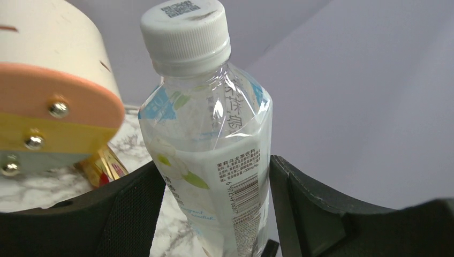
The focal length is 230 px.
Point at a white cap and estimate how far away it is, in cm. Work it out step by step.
Position in the image: (183, 25)
Opposite edges: (145, 43), (227, 30)
Size in the image = √((227 - 145)² + (43 - 30)²) = 83 px
Actual size ≈ 2.8 cm
Distance = focal length × actual size / size in the image = 230 × 2.8 / 83 = 7.8 cm
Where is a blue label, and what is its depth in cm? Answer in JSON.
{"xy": [159, 106], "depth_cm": 9.1}
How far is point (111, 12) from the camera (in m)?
0.417
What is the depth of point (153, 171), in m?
0.121
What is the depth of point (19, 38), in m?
0.254
